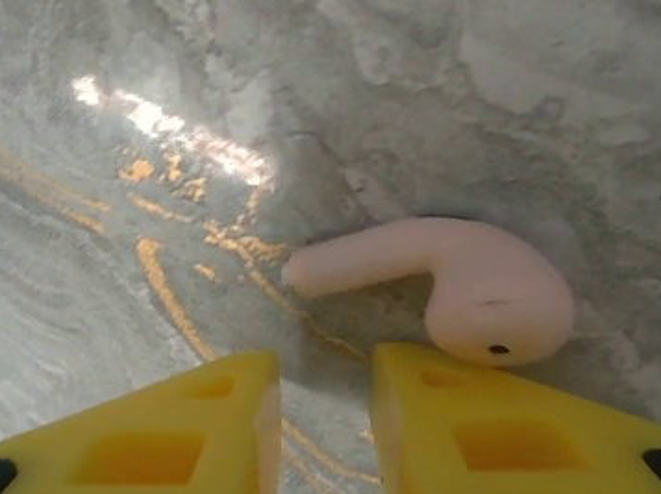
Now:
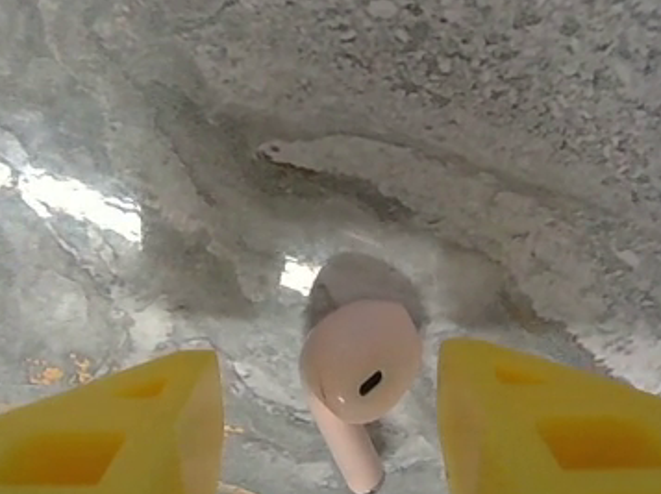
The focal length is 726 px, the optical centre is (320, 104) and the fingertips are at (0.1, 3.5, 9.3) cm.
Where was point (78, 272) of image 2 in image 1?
[171, 36]
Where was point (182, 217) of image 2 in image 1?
out of view
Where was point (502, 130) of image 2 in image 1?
out of view
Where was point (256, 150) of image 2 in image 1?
out of view
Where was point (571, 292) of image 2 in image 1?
out of view
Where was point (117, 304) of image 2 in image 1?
[212, 80]
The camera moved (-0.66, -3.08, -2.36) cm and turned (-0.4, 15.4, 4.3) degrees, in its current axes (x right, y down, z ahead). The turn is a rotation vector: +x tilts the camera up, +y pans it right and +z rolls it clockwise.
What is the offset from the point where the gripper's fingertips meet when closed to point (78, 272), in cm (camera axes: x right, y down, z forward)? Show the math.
In image 1: (171, 36)
Lens distortion: small
Corrected for the turn = (171, 36) rotated by (0.4, -15.4, -4.3) degrees = (-56, 44)
Disparity in y = 44 - 272 = -228 px
Pixels from centre = 44 - 104 = -60 px
Depth = (focal length * move down - pixels from centre * move ahead) / disparity = (726 * (-3.08) - (-60) * (-2.36)) / (-228) = (-2236.08 - 141.6) / (-228) = -2377.68 / (-228) = 10.4 cm
Right of the camera = (x - centre x) * depth / focal length = (78 - 320) * 10.4 / 726 = -3.5 cm
Down from the camera = (y - centre y) * depth / focal length = (272 - 104) * 10.4 / 726 = 2.4 cm
From the fingertips = (right, down, depth) - fingertips = (-3.5, 2.4, 10.4) - (0.1, 3.5, 9.3) = (-3.6, -1.1, 1.1) cm
Would closing now pinch that exact spot? maybe
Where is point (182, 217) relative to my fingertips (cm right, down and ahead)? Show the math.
In image 1: out of view, so can't triangulate
Depth ~ 10.0 cm
Right of the camera = (x - centre x) * depth / focal length = (182 - 320) * 10.0 / 726 = -1.9 cm
Down from the camera = (y - centre y) * depth / focal length = (217 - 104) * 10.0 / 726 = 1.6 cm
From the fingertips = (right, down, depth) - fingertips = (-1.9, 1.6, 10.0) - (0.1, 3.5, 9.3) = (-2.0, -1.9, 0.7) cm
Would closing now pinch that exact spot? maybe
